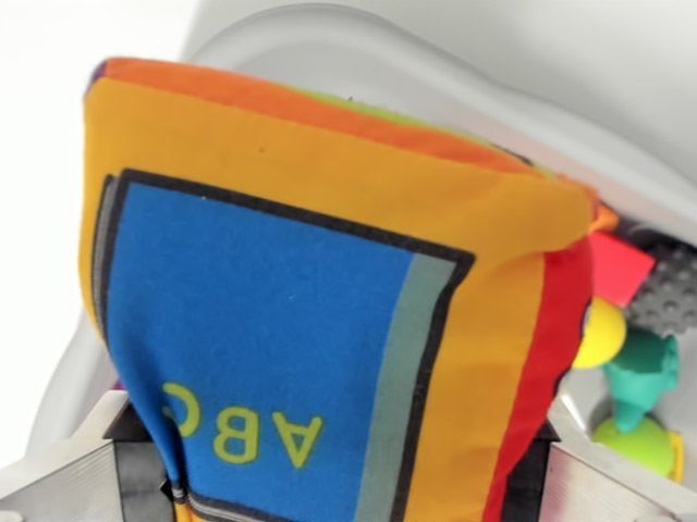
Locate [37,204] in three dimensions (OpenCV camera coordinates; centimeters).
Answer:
(-24.0, -4.4, 41.7)

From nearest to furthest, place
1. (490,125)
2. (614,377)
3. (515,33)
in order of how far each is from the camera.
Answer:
1. (490,125)
2. (515,33)
3. (614,377)

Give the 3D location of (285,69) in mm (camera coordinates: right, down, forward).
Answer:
(-43, -116, 329)

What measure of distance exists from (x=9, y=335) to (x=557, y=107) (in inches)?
17.42

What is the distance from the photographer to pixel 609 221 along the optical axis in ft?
1.33

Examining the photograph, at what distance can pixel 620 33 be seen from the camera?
381mm

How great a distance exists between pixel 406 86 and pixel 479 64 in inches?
3.69

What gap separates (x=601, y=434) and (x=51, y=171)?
48.0cm

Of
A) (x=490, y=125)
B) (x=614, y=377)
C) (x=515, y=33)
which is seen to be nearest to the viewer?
(x=490, y=125)

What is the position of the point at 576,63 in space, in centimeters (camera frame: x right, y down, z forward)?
(15.3, -14.0, 38.8)

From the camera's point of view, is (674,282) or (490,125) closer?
(490,125)

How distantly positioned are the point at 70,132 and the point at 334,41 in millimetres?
223

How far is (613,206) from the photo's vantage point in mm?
404

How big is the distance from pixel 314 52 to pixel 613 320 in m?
0.28

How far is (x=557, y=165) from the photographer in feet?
1.15

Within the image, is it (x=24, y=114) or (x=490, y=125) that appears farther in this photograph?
(x=24, y=114)

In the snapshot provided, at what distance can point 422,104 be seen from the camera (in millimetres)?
345

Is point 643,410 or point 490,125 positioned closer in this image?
point 490,125

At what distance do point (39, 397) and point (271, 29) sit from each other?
0.37 m

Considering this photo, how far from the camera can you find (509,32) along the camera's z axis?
38.1 cm

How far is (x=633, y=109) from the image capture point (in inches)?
15.66

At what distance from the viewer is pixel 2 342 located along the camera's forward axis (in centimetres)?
45.2

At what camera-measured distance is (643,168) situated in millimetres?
315
